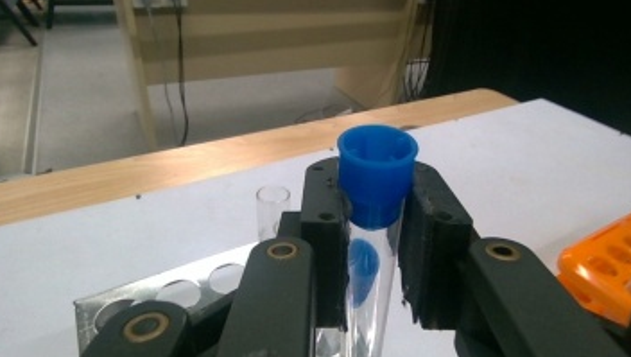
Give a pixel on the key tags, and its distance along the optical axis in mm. No key tags in view, so I can't say.
Locate a metal rack and estimate the distance from the camera (mm). (171, 289), 172 millimetres
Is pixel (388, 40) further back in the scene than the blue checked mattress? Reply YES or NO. This photo doesn't show any blue checked mattress.
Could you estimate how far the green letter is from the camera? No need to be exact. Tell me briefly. This photo doesn't show any green letter.
